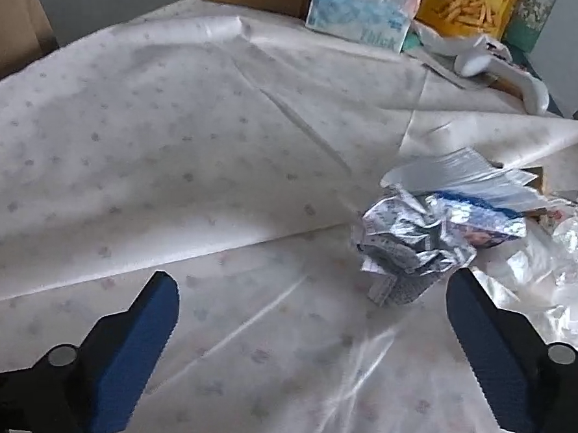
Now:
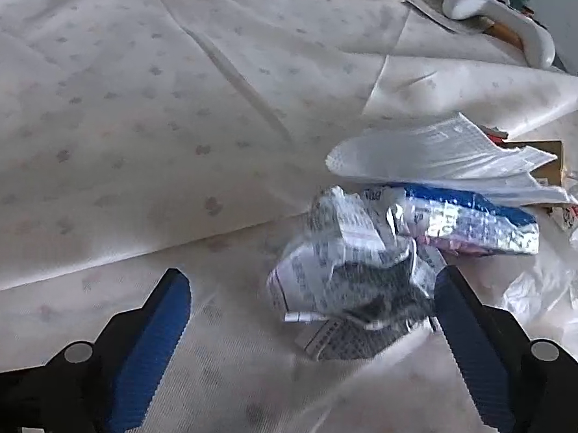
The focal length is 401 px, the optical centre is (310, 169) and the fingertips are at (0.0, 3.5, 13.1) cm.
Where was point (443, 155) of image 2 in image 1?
[458, 176]
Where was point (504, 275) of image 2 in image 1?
[504, 254]
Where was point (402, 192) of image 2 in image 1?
[434, 197]
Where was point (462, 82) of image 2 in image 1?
[471, 129]
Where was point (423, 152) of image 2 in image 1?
[444, 174]
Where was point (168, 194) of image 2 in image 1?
[276, 204]
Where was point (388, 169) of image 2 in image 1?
[424, 184]
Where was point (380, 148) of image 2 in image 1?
[416, 172]
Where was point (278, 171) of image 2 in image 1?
[347, 190]
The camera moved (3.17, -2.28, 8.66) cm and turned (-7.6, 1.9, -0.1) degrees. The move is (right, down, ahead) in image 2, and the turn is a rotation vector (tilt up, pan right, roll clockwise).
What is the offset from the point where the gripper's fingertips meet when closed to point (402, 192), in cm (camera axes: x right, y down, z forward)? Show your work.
Match in image 1: (434, 197)
Lens distortion: small
Without the rotation = (434, 197) rotated by (7.6, -1.9, 0.1) degrees = (419, 144)
Disparity in y = 144 − 192 = -48 px
Pixels from centre = 144 − 169 = -25 px
Depth = (focal length × move down − pixels from centre × move ahead) / disparity = (401 × (-2.28) − (-25) × 8.66) / (-48) = (-914.28 − (-216.5)) / (-48) = -697.78 / (-48) = 14.5 cm
Right of the camera = (x − centre x) × depth / focal length = (402 − 310) × 14.5 / 401 = 3.3 cm
Down from the camera = (y − centre y) × depth / focal length = (192 − 169) × 14.5 / 401 = 0.8 cm
From the fingertips = (right, down, depth) − fingertips = (3.3, 0.8, 14.5) − (0.0, 3.5, 13.1) = (3.3, -2.7, 1.4) cm
Between the fingers? no
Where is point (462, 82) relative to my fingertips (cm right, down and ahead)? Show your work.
Match in image 1: (471, 129)
Lens distortion: too large to triangulate
Depth ≈ 29.5 cm
Right of the camera ≈ 12.0 cm
Down from the camera ≈ -6.9 cm
From the fingertips = (right, down, depth) − fingertips = (12.0, -6.9, 29.5) − (0.0, 3.5, 13.1) = (12.0, -10.4, 16.4) cm
Between the fingers? no
